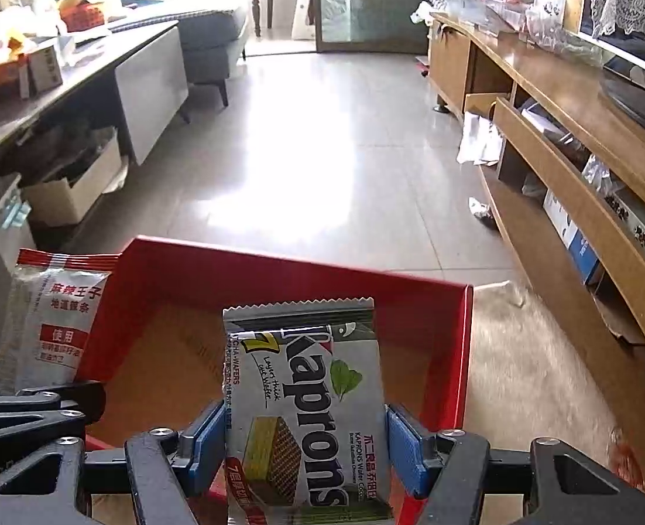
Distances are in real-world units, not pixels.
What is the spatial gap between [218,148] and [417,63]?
4.531ft

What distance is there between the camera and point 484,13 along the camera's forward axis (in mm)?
918

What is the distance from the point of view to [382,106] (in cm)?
156.6

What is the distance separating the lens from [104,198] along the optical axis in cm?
84.7

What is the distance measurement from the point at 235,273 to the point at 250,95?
5.076ft

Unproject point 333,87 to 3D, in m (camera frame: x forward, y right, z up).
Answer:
(1.758, 0.049, 0.747)

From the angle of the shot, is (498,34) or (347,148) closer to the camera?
(498,34)

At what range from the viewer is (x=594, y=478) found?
2.59 inches

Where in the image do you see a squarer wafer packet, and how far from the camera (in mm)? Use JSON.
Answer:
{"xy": [304, 402], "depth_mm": 125}

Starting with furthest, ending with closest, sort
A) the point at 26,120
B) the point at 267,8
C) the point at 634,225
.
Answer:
1. the point at 267,8
2. the point at 26,120
3. the point at 634,225

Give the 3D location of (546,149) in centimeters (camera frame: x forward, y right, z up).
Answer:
(58.3, 33.6, 17.8)

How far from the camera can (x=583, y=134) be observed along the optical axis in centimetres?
44.7

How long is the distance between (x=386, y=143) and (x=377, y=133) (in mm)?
81

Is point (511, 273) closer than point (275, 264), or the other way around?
point (275, 264)

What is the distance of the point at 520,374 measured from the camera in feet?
1.00

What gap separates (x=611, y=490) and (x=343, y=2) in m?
2.69

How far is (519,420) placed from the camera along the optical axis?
0.28 m

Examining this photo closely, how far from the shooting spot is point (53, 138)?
769 millimetres
